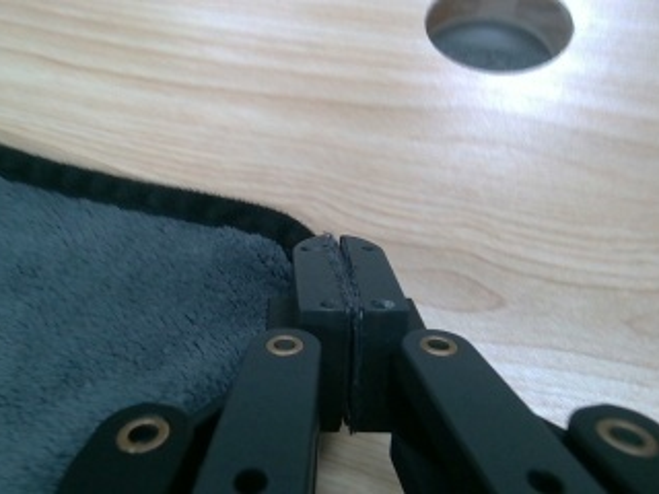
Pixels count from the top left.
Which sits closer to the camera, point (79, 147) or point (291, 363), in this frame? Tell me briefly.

That's point (291, 363).

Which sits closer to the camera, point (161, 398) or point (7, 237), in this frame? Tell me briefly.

That's point (161, 398).

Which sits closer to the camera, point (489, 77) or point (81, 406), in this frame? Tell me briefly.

That's point (81, 406).

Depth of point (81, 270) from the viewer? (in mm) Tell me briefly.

It's 114 millimeters away.

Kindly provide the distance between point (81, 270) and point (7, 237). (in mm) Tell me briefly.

33 millimeters or so.

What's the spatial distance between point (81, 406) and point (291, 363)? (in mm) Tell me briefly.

That's roughly 55 millimeters.

